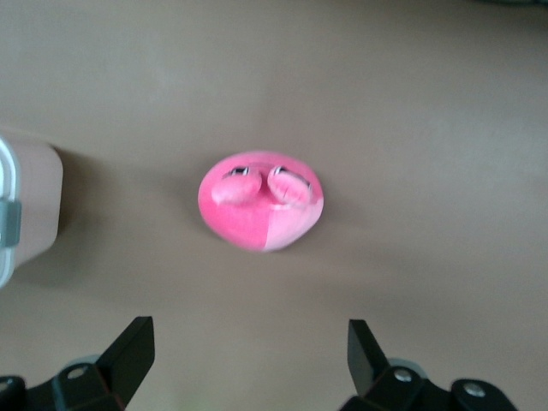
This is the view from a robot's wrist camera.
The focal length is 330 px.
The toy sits 0.258 meters from the gripper's fingertips.
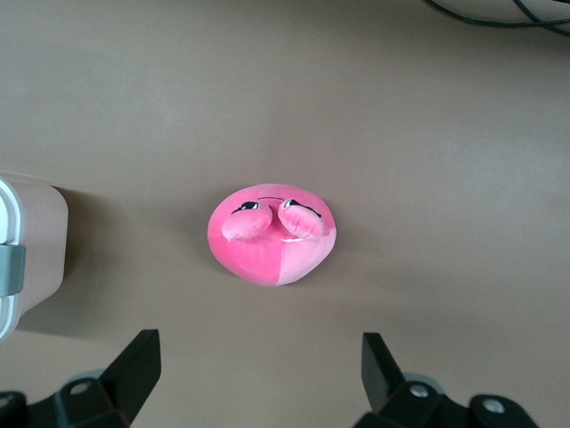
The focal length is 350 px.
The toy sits 0.253 meters from the gripper's fingertips.
